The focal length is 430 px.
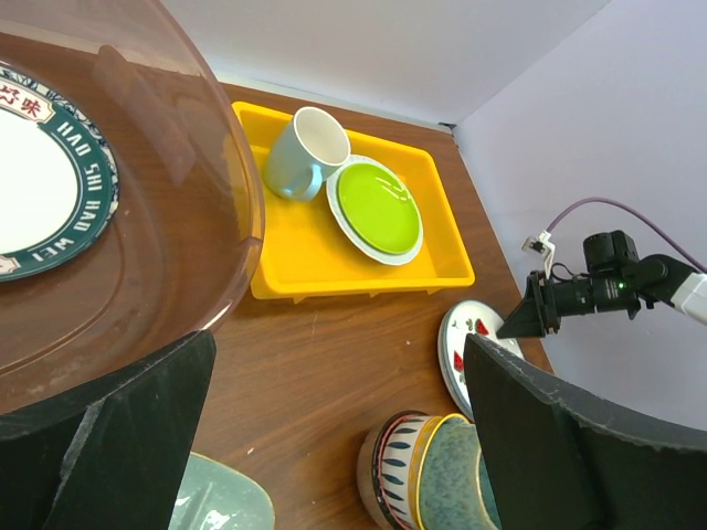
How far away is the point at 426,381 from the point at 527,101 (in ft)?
2.106

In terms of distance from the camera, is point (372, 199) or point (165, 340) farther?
point (372, 199)

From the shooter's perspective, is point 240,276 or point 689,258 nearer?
point 240,276

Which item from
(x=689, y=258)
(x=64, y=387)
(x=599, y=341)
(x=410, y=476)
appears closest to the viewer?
(x=64, y=387)

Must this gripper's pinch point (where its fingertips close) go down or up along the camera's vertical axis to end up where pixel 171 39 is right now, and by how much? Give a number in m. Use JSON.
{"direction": "up", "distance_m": 0.220}

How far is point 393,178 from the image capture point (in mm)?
681

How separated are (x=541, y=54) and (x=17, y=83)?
2.855 ft

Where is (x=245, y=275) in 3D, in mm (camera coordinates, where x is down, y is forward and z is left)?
(5, 315, 84)

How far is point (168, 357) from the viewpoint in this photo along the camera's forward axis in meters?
0.113

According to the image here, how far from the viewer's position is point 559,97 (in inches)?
33.60

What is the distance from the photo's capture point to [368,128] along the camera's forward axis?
0.772 meters

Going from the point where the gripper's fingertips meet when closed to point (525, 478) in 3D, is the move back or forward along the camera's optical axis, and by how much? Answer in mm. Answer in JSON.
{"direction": "back", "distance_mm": 54}

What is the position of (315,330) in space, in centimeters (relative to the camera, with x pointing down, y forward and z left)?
(7.7, 53.1, 5.6)

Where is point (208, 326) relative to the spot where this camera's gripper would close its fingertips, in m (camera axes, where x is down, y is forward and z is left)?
(0.013, 0.133, 0.092)

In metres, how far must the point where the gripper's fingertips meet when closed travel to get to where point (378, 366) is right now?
0.437

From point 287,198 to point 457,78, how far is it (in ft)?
1.634

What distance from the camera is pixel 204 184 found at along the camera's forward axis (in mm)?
401

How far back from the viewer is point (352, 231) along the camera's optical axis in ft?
1.910

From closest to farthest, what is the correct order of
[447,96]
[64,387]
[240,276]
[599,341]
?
[240,276]
[64,387]
[599,341]
[447,96]

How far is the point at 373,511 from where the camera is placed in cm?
43.3

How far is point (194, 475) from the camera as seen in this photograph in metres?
0.367

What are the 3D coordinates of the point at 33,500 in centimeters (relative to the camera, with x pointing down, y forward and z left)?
(3.6, 6.6, 5.0)

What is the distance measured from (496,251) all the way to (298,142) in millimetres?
545

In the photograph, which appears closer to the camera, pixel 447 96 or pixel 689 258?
pixel 689 258

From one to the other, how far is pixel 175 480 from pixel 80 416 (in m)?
0.051

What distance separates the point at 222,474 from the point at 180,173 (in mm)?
286

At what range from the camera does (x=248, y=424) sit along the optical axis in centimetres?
43.4
